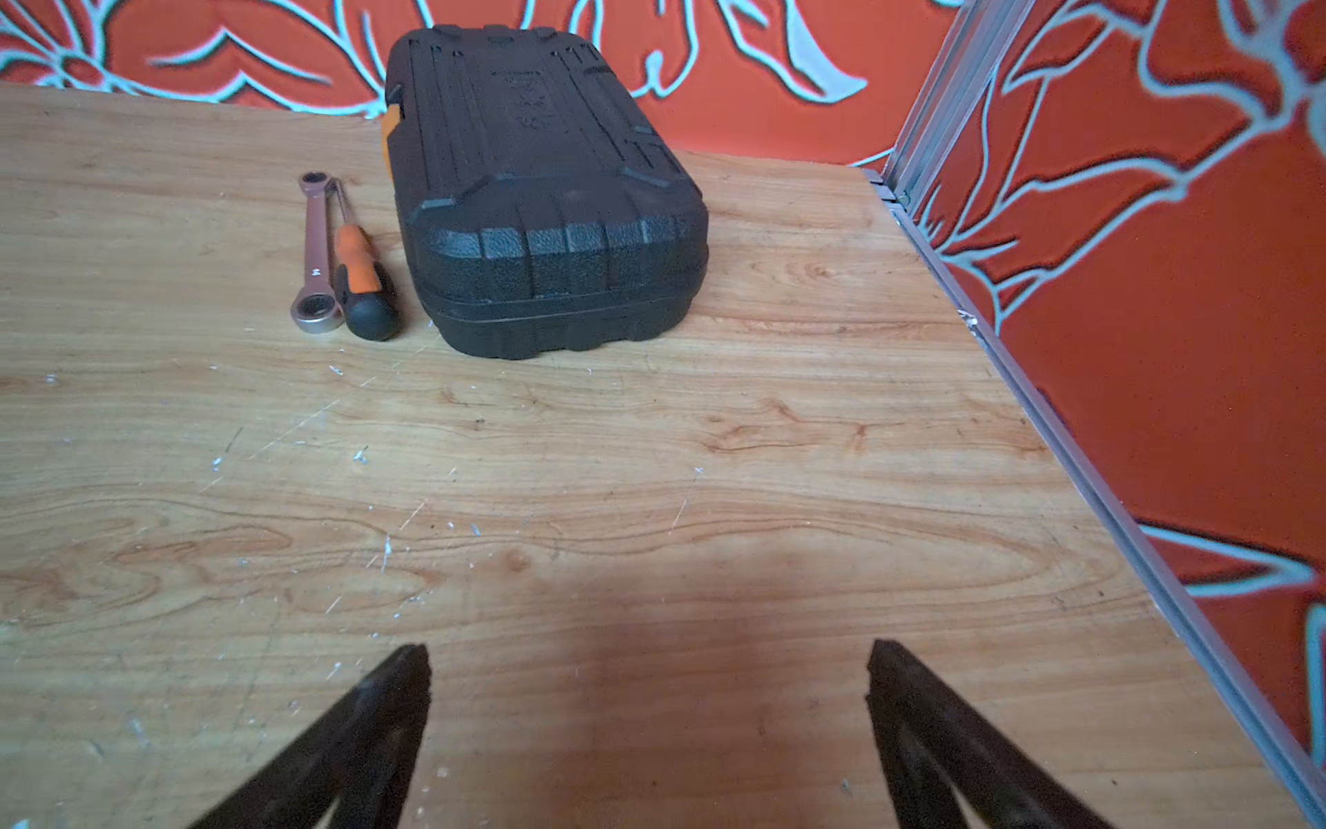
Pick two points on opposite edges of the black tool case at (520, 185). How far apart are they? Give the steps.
Actual size: about 13.3 cm
Endpoints: (397, 208), (676, 158)
Apparent size = sqrt((676 - 397)^2 + (208 - 158)^2) = 283 px
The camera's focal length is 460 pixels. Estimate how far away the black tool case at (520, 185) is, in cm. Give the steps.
Distance from the camera = focal length * actual size / apparent size = 460 * 13.3 / 283 = 21.6 cm
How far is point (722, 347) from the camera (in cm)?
25.9
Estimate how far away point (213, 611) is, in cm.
15.4
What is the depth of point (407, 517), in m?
0.181
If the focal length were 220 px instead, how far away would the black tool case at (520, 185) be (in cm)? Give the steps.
Distance from the camera = focal length * actual size / apparent size = 220 * 13.3 / 283 = 10.3 cm
